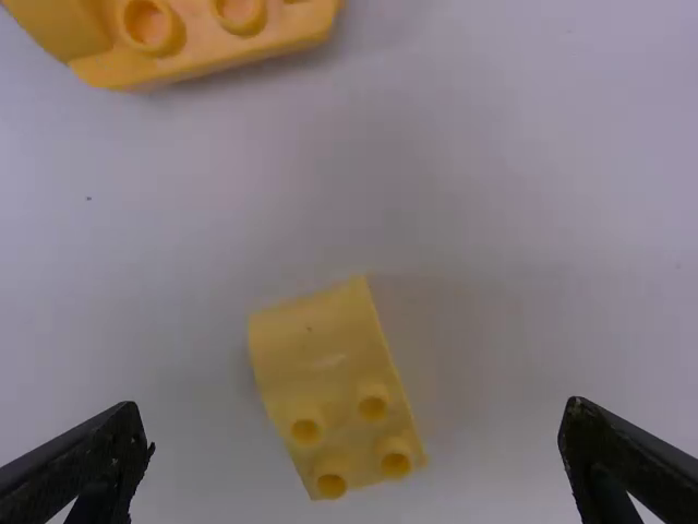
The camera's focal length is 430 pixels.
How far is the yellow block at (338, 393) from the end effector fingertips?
0.7 centimeters
